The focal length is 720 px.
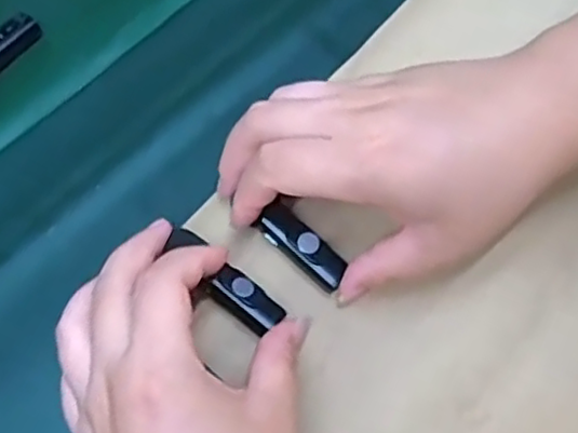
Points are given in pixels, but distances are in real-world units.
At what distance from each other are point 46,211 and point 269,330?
0.126 meters

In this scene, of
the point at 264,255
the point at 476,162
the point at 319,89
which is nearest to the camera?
the point at 476,162

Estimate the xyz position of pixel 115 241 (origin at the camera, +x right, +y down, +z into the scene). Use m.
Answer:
(-0.084, 0.012, 0.350)

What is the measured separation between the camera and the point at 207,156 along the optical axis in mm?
370

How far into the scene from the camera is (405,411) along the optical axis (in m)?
0.319

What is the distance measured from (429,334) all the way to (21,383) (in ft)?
0.605

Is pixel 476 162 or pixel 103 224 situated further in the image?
pixel 103 224

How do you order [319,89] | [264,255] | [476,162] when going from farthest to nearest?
[264,255] > [319,89] > [476,162]

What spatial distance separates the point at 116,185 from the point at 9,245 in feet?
0.189

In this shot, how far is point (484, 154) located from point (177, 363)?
0.453ft

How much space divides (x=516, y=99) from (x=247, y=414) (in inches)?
6.07

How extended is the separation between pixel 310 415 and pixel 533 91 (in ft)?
0.536

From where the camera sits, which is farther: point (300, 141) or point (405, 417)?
point (405, 417)

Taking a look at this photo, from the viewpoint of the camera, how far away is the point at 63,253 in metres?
0.344

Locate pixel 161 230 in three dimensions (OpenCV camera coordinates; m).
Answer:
(-0.056, 0.006, 0.318)

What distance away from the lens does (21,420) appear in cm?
31.8

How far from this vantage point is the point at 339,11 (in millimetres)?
390

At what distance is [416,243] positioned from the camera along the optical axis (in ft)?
0.965

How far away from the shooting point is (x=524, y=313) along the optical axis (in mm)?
331

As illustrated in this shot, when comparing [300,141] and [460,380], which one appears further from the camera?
[460,380]

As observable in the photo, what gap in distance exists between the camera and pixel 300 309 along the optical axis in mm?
334

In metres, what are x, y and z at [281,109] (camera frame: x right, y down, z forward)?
(-0.003, -0.045, 0.301)

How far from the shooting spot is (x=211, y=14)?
1.247 feet
